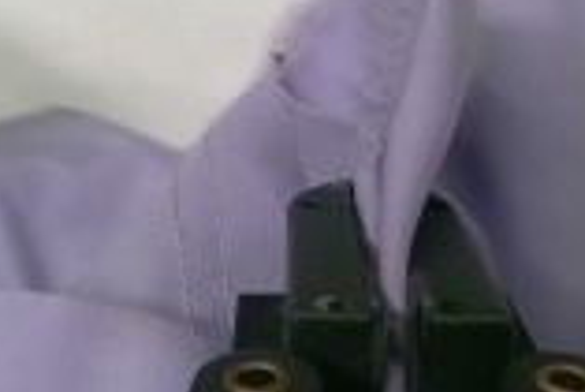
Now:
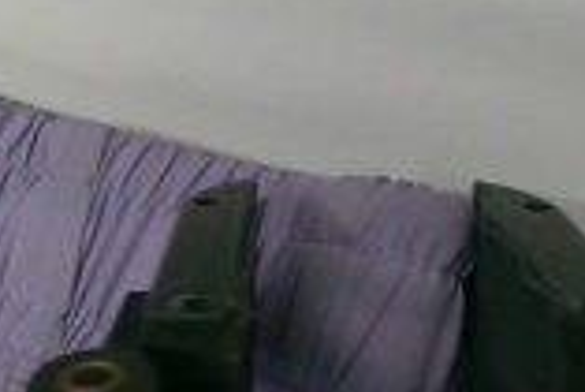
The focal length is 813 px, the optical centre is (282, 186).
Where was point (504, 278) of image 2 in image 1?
on the gripper
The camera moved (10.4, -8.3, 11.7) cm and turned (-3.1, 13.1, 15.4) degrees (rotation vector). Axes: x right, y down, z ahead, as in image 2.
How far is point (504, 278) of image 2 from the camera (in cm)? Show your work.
In image 1: it moves with the camera, so can't triangulate
Depth ~ 8.4 cm
